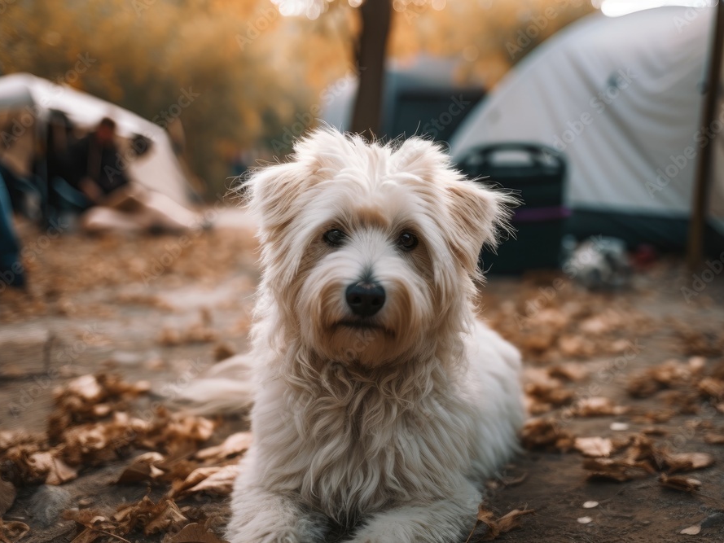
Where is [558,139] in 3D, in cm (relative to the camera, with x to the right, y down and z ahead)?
(336, -226, 961)

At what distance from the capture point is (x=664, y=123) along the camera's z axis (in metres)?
8.78

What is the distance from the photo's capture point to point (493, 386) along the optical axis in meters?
2.86

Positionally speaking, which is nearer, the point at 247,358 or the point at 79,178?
the point at 247,358

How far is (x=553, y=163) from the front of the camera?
7608mm

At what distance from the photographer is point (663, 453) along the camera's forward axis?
2.77 m

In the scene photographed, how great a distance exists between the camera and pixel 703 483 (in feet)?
8.27

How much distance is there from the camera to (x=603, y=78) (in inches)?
368

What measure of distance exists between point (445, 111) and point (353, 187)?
14.4 metres

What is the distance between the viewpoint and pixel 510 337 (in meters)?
5.35

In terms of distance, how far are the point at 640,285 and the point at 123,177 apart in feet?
36.7

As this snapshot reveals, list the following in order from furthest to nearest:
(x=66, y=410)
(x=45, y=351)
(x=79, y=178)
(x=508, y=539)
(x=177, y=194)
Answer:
(x=177, y=194), (x=79, y=178), (x=45, y=351), (x=66, y=410), (x=508, y=539)

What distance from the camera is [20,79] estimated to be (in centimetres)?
703

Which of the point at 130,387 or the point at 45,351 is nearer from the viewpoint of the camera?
the point at 130,387

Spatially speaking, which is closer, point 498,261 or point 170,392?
point 170,392

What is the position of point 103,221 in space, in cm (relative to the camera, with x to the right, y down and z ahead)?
(-538, -103, 1171)

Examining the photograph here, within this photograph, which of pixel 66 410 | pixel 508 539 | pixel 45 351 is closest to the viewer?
pixel 508 539

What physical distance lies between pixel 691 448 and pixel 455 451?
1464mm

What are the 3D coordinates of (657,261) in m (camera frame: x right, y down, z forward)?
(4.66, -0.15, 8.83)

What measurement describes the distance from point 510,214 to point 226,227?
13.8 metres

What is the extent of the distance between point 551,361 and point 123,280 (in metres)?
5.86

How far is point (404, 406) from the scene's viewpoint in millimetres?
2292

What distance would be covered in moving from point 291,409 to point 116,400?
1822 millimetres
